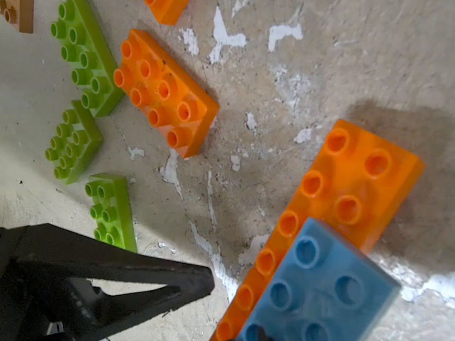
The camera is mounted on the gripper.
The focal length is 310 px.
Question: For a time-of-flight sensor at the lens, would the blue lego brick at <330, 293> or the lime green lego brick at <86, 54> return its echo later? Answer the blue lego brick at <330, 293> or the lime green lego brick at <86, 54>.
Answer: The lime green lego brick.

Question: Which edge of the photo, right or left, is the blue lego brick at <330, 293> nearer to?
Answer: Right.

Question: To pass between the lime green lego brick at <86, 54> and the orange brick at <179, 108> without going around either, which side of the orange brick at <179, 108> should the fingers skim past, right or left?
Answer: Left.

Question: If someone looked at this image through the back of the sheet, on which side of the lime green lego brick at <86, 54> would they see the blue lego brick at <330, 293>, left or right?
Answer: Left.

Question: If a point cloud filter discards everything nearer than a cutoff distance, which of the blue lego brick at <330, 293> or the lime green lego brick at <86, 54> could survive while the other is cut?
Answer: The lime green lego brick.

